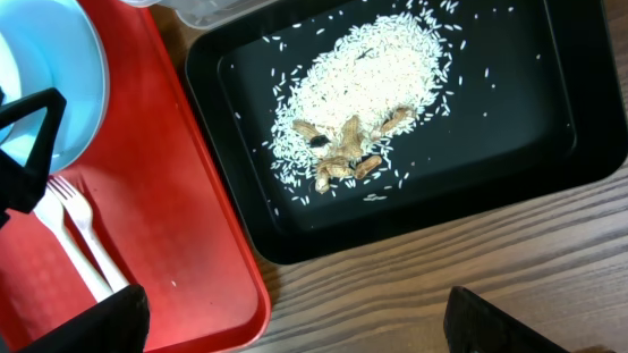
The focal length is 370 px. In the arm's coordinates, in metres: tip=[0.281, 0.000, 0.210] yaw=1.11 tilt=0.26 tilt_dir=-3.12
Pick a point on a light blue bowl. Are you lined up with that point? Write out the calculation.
Light blue bowl: pixel (39, 16)
Spot straight below the gripper: (329, 162)
Offset right in the image ≈ -0.249 m
Offset up in the image ≈ 0.120 m
Image right, in the arm's axes = (cos(yaw), sin(yaw)) = (cos(1.11), sin(1.11)) = (0.445, 0.896)
Image up, in the arm's axes = (-sin(yaw), cos(yaw)) = (-0.896, 0.445)
Move = offset right · image right + offset up · image up = -0.249 · (0.445, 0.896) + 0.120 · (-0.896, 0.445) = (-0.218, -0.170) m
Goal = tip + move = (0.281, 0.000) + (-0.218, -0.170) = (0.063, -0.170) m
Length of the move = √((-0.218)² + (-0.170)²) = 0.276 m
Lined up (within 0.02 m)? 0.276 ≥ 0.02, so no
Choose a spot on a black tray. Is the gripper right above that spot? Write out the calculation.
Black tray: pixel (529, 140)
Spot straight below the gripper: (329, 162)
Offset right in the image ≈ 0.153 m
Offset up in the image ≈ 0.020 m
Image right, in the arm's axes = (cos(yaw), sin(yaw)) = (cos(1.11), sin(1.11)) = (0.445, 0.896)
Image up, in the arm's axes = (-sin(yaw), cos(yaw)) = (-0.896, 0.445)
Move = offset right · image right + offset up · image up = 0.153 · (0.445, 0.896) + 0.020 · (-0.896, 0.445) = (0.050, 0.146) m
Goal = tip + move = (0.281, 0.000) + (0.050, 0.146) = (0.331, 0.146) m
Length of the move = √(0.050² + 0.146²) = 0.154 m
Lined up (within 0.02 m)? 0.154 ≥ 0.02, so no
